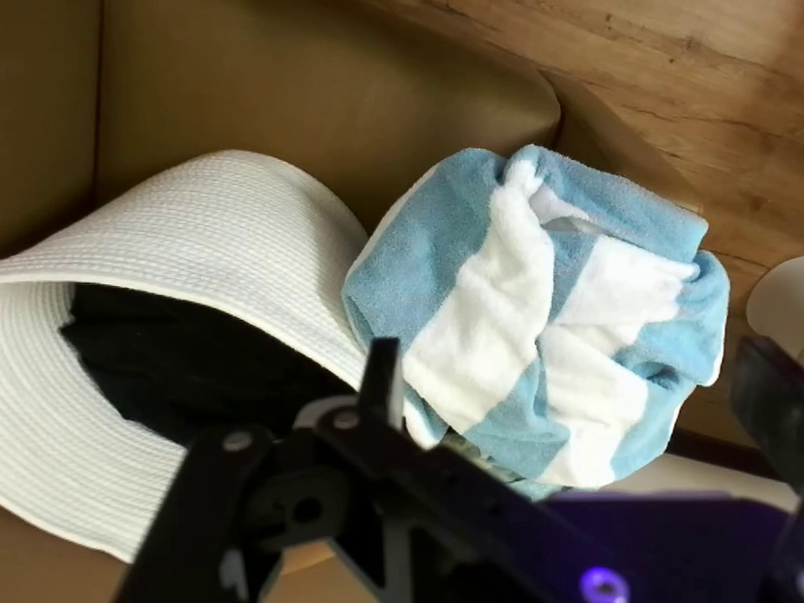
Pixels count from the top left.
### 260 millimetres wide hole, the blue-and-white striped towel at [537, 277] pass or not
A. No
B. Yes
A

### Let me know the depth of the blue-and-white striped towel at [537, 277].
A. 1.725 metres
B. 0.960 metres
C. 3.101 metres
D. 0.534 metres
D

